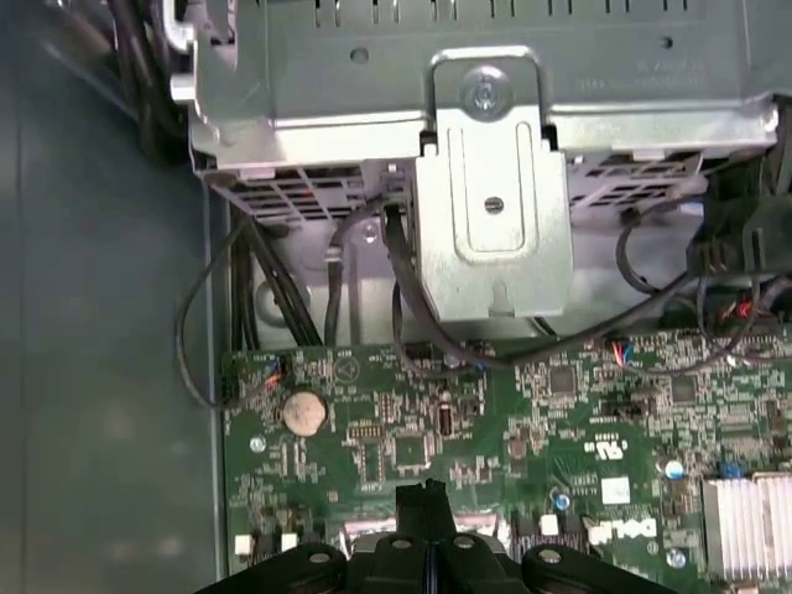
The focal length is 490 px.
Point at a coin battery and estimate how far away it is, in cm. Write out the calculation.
Position in the image: (303, 411)
Endpoints: (291, 430), (317, 394)
Size in the image = √((317 - 291)² + (430 - 394)²) = 44 px
Actual size ≈ 2.1 cm
Distance = focal length · actual size / size in the image = 490 · 2.1 / 44 = 23.4 cm
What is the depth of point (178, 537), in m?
0.187
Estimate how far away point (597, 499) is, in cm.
23.1
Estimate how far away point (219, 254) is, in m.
0.216
